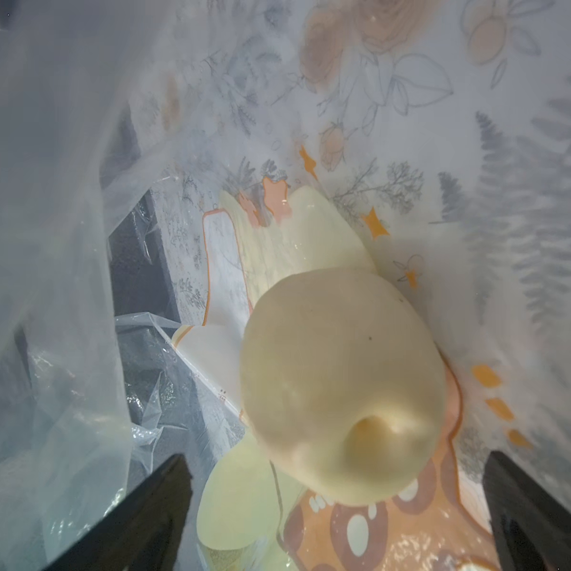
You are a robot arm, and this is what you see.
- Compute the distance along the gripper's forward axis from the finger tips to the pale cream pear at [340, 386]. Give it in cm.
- approx. 1.5 cm
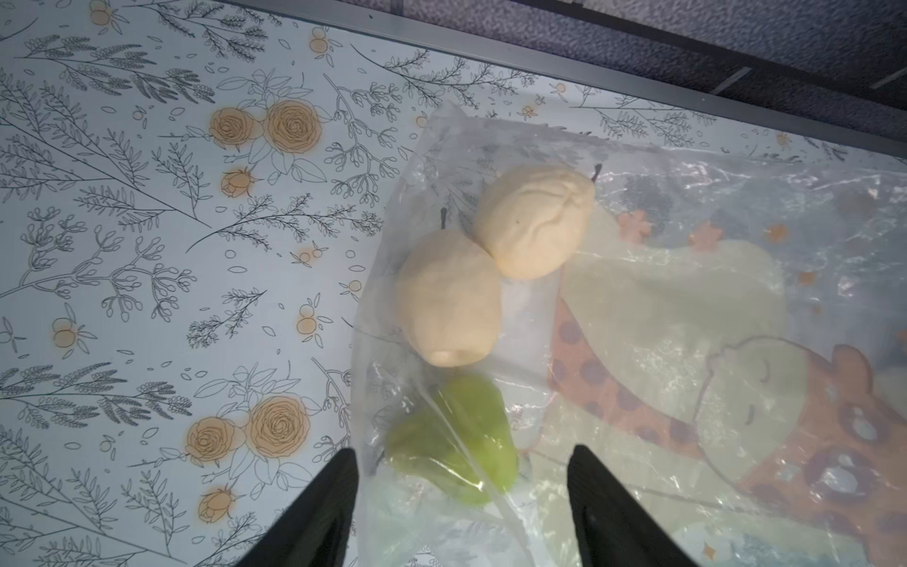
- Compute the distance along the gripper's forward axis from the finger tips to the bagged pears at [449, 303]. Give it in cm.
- approx. 9.4 cm
